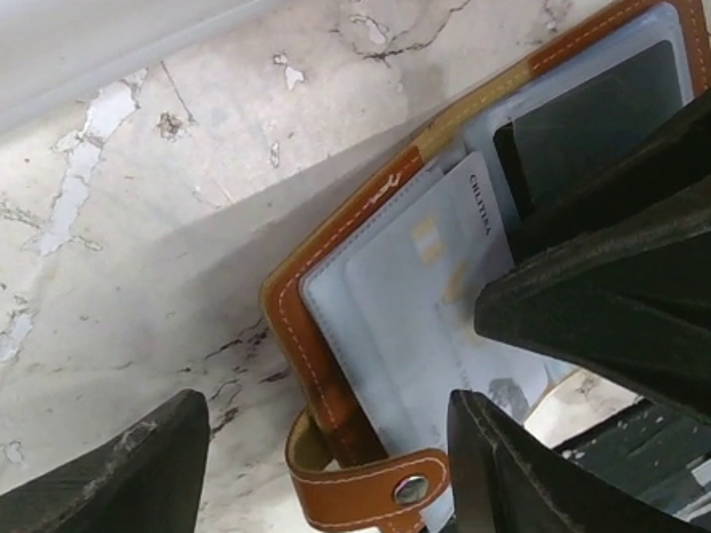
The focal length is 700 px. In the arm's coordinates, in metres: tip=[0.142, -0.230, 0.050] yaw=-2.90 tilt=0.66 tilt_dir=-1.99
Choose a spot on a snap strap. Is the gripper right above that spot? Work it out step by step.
Snap strap: at (368, 490)
Going straight down, the gripper lands at: (290, 362)
Gap right in the picture ~ 0.011 m
Gap up in the picture ~ -0.027 m
Picture right, in the arm's axes = (cos(yaw), sin(yaw)) = (cos(-2.90), sin(-2.90)) = (-0.971, -0.239)
Picture up, in the arm's axes = (-sin(yaw), cos(yaw)) = (0.239, -0.971)
Move = gap right * picture right + gap up * picture up = 0.011 * (-0.971, -0.239) + (-0.027) * (0.239, -0.971) = (-0.017, 0.024) m
Goal = tip + move = (0.142, -0.230) + (-0.017, 0.024) = (0.125, -0.206) m
Distance to move = sqrt((-0.017)**2 + 0.024**2) = 0.029 m
Lined up (within 0.02 m)? 0.029 >= 0.02, so no
